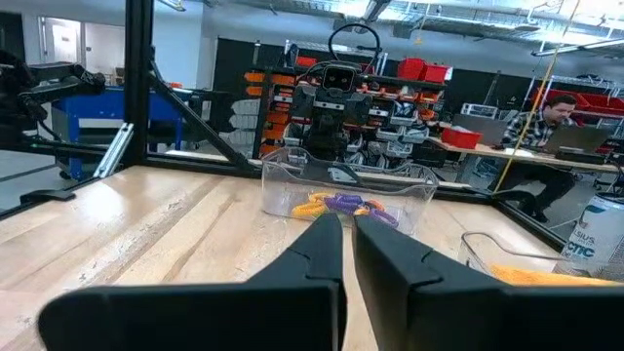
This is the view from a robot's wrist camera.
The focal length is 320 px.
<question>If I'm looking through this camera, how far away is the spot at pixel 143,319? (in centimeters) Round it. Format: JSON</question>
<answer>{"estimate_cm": 3}</answer>
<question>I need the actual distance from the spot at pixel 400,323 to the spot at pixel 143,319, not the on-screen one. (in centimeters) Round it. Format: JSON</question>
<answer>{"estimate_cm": 5}</answer>
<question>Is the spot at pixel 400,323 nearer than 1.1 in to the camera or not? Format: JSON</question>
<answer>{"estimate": false}</answer>
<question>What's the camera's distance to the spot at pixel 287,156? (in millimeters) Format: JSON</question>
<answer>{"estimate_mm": 559}</answer>
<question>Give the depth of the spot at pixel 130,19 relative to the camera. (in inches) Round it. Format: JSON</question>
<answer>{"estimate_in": 23}</answer>
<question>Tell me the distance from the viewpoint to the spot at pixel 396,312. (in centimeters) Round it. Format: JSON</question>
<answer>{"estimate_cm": 6}</answer>
